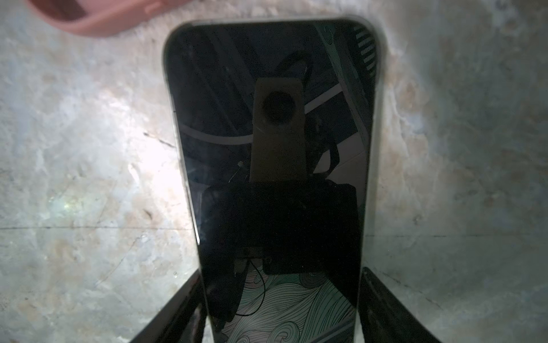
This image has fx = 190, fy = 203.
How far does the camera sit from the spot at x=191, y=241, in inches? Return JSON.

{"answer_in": 3.6}

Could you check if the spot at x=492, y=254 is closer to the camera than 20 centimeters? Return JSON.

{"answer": true}

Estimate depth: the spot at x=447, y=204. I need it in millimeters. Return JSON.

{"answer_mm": 84}

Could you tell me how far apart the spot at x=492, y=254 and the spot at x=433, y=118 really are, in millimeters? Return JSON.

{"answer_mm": 72}

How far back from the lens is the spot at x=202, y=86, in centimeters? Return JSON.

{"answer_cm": 6.9}

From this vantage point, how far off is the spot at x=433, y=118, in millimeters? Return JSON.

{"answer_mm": 74}

